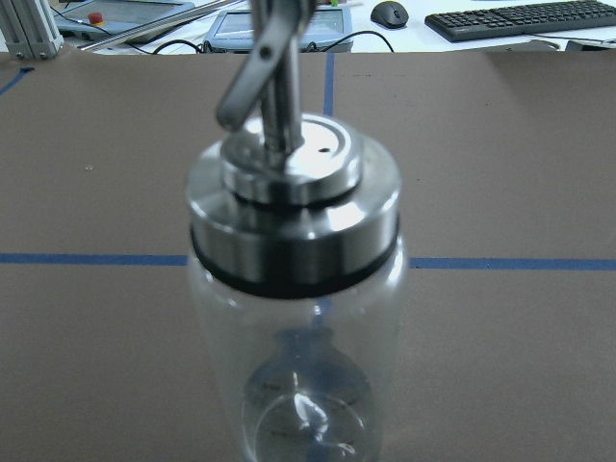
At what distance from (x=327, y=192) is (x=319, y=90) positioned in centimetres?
45.8

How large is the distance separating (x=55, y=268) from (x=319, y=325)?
0.274 metres

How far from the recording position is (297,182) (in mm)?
90

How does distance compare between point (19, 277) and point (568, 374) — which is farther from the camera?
point (19, 277)

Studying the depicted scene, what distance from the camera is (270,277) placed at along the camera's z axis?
0.095 meters

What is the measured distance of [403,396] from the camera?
0.236m

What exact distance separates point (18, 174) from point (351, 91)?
0.352m

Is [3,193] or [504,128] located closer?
[3,193]

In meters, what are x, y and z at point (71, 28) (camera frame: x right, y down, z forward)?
(-0.514, -0.435, 0.959)

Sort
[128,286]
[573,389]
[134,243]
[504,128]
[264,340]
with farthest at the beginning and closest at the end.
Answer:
1. [504,128]
2. [134,243]
3. [128,286]
4. [573,389]
5. [264,340]

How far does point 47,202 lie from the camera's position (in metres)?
0.371

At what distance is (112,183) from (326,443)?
1.040ft

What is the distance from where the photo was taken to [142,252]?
324 millimetres

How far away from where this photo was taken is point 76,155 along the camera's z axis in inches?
16.81

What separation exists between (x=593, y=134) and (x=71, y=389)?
1.603 ft

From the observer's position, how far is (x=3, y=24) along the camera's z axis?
570 mm

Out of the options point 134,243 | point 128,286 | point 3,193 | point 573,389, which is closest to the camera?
point 573,389

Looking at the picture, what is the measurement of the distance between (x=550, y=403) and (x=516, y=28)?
0.924 m

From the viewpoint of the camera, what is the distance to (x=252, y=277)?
3.78 inches

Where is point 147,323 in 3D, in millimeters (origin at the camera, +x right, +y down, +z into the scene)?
(-100, 58, 275)

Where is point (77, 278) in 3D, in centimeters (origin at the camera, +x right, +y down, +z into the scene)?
(-15.9, 3.4, 30.5)

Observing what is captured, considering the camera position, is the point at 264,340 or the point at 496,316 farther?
the point at 496,316

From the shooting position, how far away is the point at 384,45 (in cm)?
90.9
